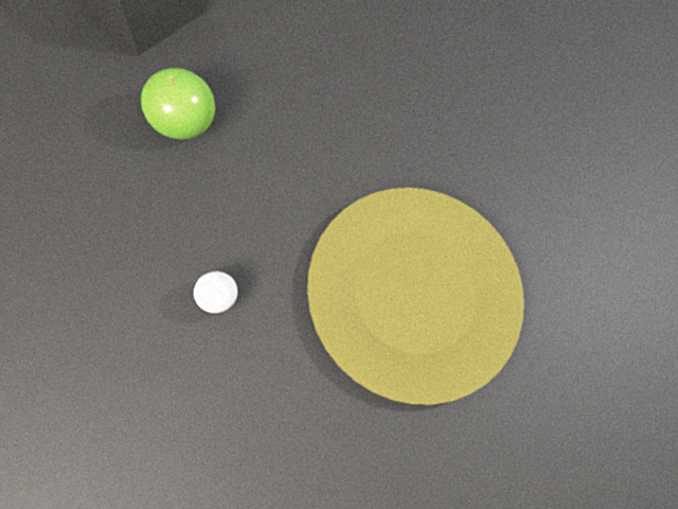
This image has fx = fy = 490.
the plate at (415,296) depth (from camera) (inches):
20.9
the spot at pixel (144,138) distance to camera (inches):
22.1
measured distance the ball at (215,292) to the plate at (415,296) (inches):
8.1
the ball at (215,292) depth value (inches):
18.6
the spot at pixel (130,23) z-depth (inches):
21.7
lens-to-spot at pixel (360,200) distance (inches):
21.6
